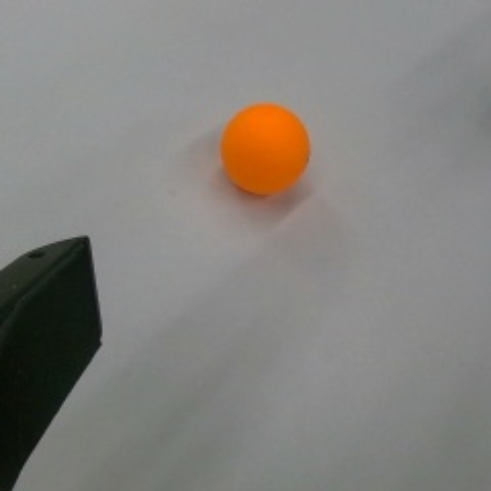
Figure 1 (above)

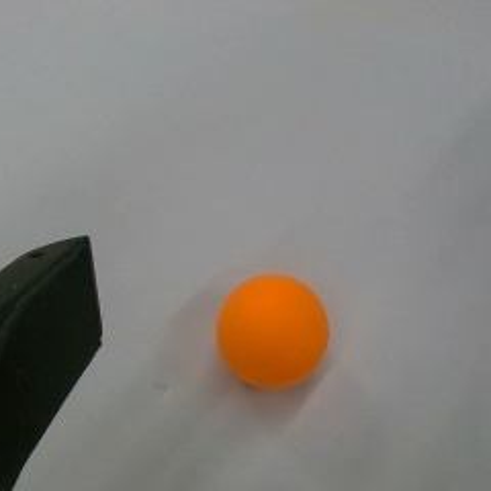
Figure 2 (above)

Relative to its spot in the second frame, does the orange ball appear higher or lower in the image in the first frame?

higher

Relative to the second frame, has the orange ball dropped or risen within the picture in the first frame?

risen

